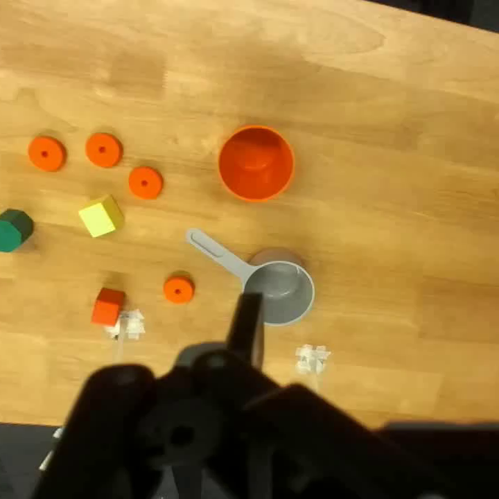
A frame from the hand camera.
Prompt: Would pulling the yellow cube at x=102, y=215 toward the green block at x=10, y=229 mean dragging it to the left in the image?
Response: Yes

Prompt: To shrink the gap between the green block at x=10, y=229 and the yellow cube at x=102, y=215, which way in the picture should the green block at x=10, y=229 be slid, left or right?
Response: Right

